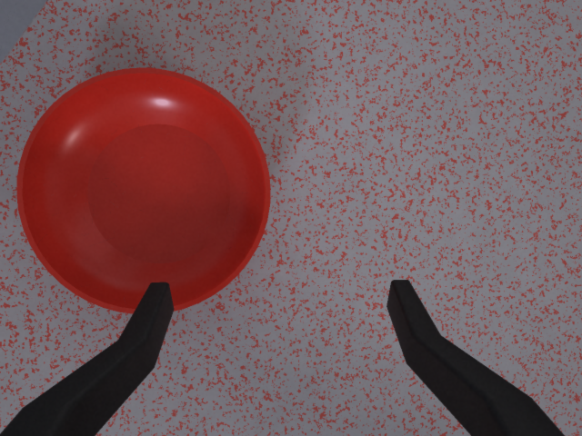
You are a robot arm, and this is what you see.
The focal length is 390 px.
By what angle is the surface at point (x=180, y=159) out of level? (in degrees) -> 0°
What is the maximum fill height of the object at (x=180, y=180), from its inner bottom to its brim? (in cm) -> 2.1 centimeters
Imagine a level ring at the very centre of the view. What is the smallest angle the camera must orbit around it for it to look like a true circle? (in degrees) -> 5°
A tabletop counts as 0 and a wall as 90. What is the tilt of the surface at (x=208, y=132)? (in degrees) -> 32°
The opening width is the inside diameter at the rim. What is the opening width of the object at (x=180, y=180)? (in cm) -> 9.4 centimeters
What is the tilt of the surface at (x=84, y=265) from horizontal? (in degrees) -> 49°
